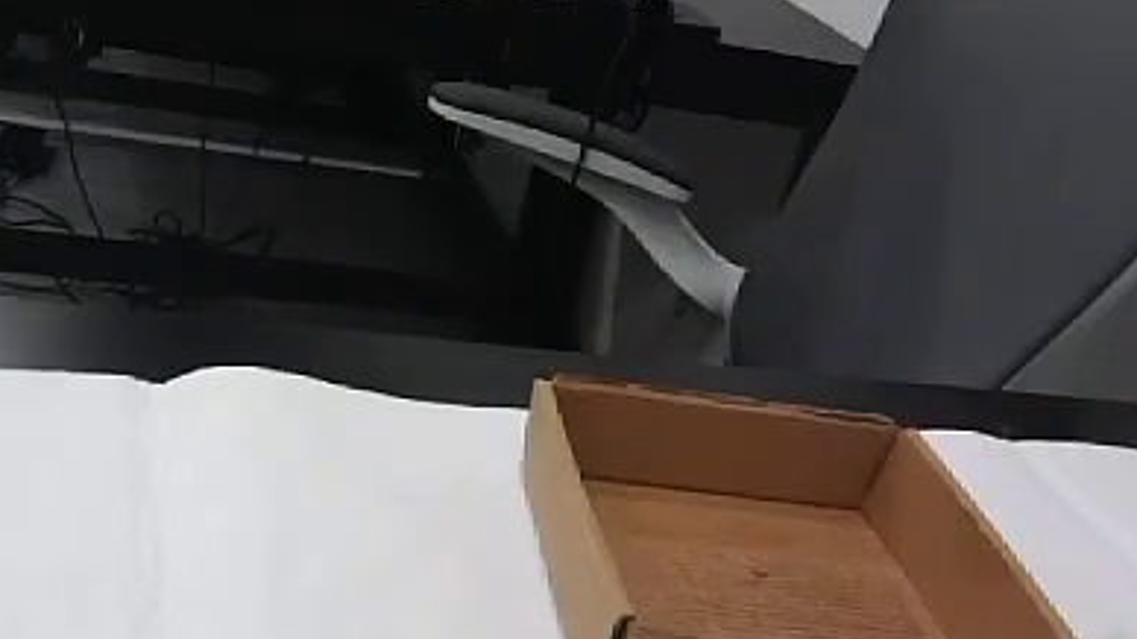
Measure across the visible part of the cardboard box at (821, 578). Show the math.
Physical size ≈ 16.3 cm
Opposite edges: (544, 548), (1051, 604)
Apparent size = √((1051 - 544)² + (604 - 548)²) = 510 px
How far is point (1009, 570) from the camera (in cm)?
48.0
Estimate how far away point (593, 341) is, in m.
2.145
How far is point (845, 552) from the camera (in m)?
0.542
